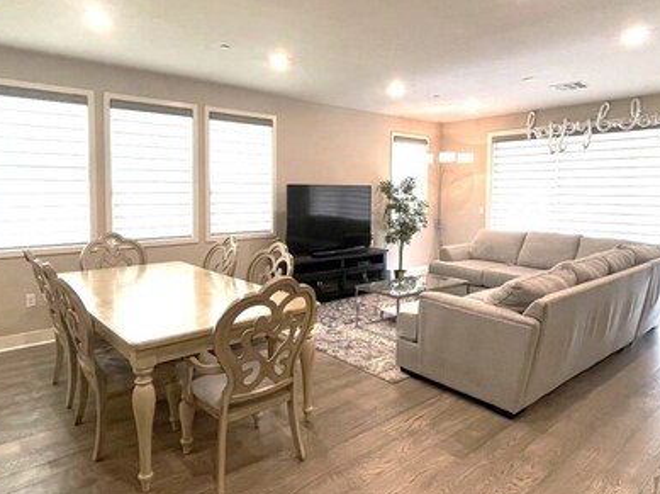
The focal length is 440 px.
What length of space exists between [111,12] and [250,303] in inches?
91.4

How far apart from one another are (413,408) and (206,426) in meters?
1.32

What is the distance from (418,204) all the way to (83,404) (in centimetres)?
520

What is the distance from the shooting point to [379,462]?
2.40 meters

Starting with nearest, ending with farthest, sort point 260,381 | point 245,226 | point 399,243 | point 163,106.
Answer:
1. point 260,381
2. point 163,106
3. point 245,226
4. point 399,243

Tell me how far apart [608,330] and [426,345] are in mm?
1486

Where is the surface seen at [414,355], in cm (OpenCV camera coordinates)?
(64, 80, 336)

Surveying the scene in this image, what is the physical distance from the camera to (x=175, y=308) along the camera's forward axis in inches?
100

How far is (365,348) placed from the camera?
3.95 metres

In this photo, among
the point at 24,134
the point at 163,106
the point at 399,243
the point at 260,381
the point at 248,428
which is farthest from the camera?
the point at 399,243

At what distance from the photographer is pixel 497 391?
2.85 metres

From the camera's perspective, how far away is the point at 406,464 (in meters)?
2.39

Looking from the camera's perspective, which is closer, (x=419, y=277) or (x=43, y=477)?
(x=43, y=477)

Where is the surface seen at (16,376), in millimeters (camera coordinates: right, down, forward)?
(-2353, 949, 3351)

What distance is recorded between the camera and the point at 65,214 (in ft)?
13.3

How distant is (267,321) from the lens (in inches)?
84.1

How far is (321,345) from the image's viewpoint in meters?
4.04

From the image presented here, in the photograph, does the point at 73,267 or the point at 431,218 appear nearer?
the point at 73,267

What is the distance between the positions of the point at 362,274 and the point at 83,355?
13.1 ft

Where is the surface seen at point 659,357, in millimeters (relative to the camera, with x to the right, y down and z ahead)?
(2844, 933, 3862)

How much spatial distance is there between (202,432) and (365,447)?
3.16 feet

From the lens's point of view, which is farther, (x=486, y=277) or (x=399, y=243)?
(x=399, y=243)

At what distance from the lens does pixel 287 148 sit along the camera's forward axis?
555 cm
